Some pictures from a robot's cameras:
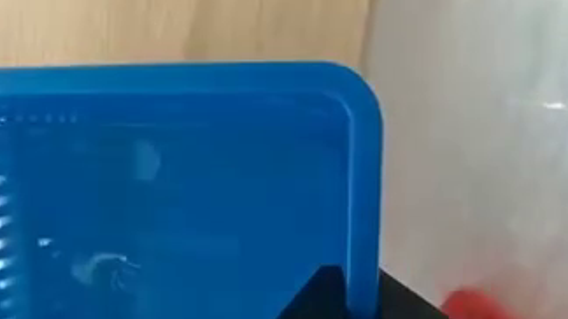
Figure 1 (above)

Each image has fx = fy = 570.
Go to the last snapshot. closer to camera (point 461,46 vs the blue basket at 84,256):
The blue basket at 84,256.
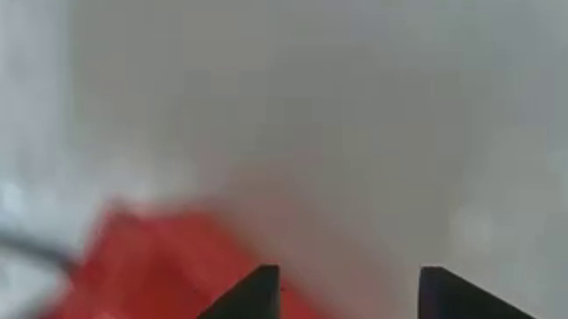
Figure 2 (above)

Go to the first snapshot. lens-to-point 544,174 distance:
12.4 inches.
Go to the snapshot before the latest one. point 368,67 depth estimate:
13.3 inches.
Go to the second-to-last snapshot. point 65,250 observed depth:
7.8 inches.
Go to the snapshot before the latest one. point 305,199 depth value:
6.8 inches.
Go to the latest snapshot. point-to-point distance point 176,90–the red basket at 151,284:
4.3 inches.
